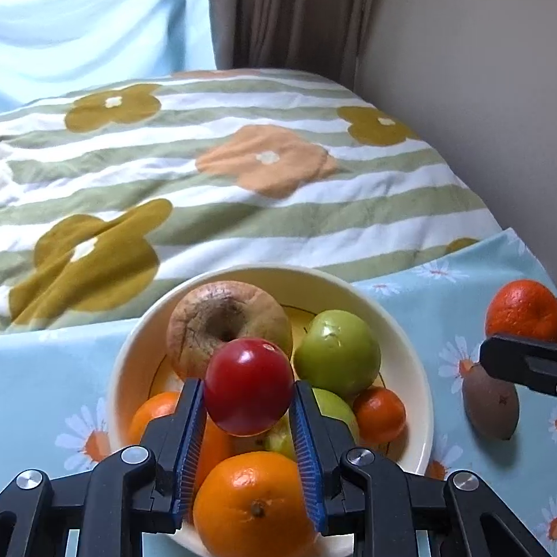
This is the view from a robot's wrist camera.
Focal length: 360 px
Always grabbing the leftmost remaining item in view, which of the green apple at <338, 355> or the wrinkled brown apple at <214, 313> gets picked second?
the green apple
If I'm looking into the lens and want the wrinkled brown apple at <214, 313> moved next to the green apple at <338, 355>, do I move it to my right or left?
left
